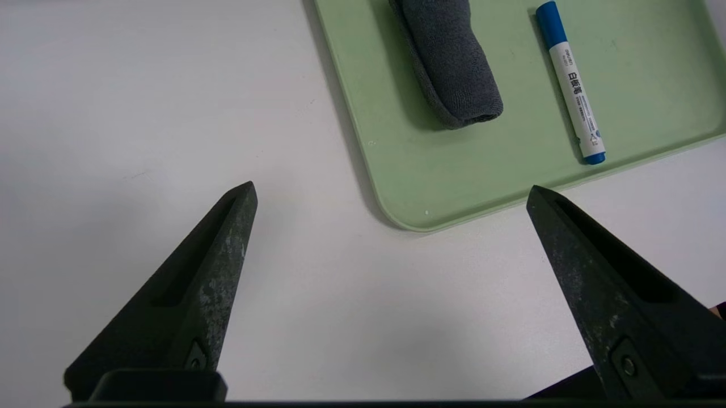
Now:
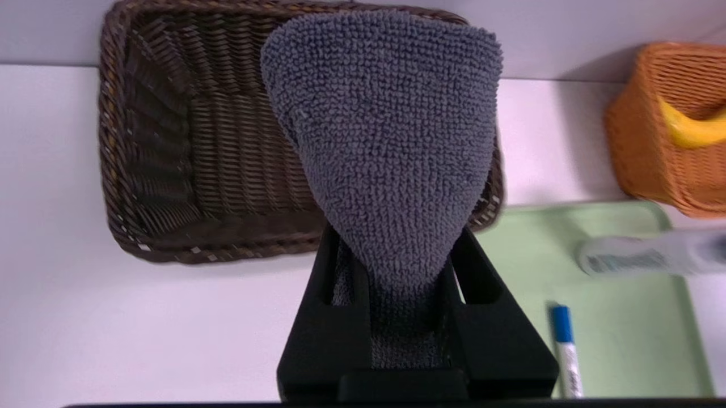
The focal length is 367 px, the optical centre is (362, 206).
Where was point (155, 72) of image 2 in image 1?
out of view
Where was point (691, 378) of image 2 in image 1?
[707, 81]
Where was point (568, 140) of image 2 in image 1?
out of view
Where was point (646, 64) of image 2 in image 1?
out of view
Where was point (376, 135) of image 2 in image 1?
moved
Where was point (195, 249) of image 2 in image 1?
out of view
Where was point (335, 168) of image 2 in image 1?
moved
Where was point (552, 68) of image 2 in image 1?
out of view
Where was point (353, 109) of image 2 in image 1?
moved
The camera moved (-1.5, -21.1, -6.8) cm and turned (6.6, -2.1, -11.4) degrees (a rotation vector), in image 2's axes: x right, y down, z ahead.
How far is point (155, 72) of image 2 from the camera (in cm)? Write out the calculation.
Same point in image 1: out of view, so can't triangulate
Estimated depth ≈ 29.7 cm
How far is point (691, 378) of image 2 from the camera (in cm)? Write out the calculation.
Same point in image 1: (707, 81)
Lens distortion: small
Without the rotation = (707, 81) rotated by (-6.6, 2.1, 11.4) degrees = (739, 195)
Disparity in y = 195 − 378 = -183 px
Pixels from centre = 195 − 206 = -11 px
Depth = (focal length × move down − pixels from centre × move ahead) / disparity = (367 × (-21.1) − (-11) × (-6.8)) / (-183) = (-7743.7 − 74.8) / (-183) = -7818.5 / (-183) = 42.7 cm
